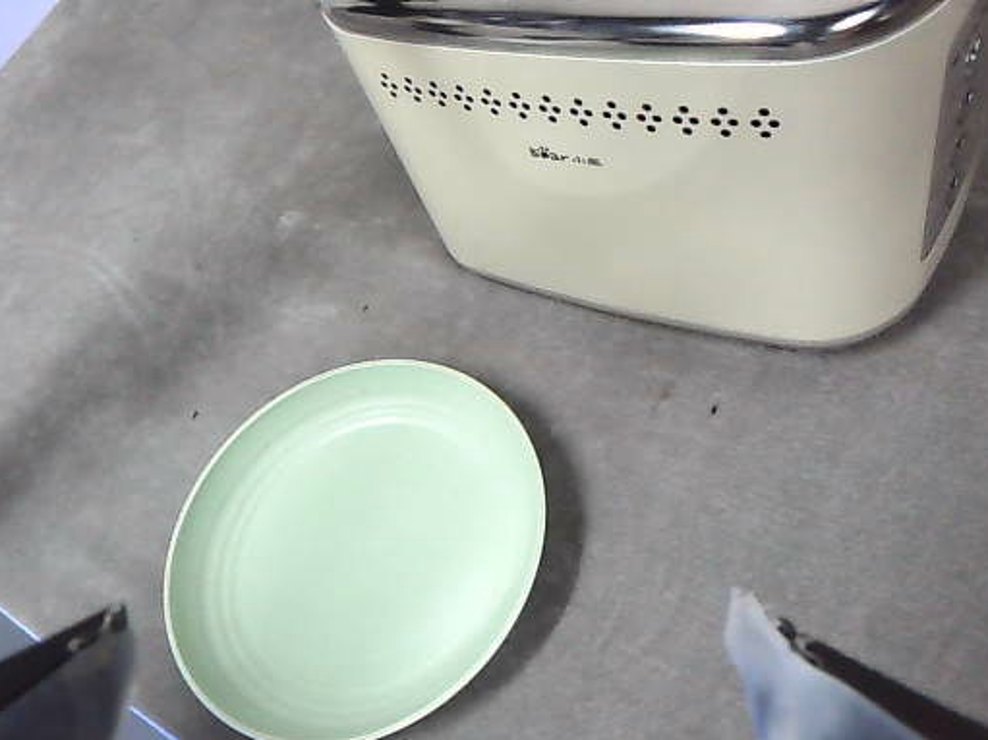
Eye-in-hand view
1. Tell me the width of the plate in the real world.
around 0.197 metres
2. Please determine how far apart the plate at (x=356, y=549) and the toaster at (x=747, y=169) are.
around 0.246 metres
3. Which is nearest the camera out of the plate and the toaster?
the toaster
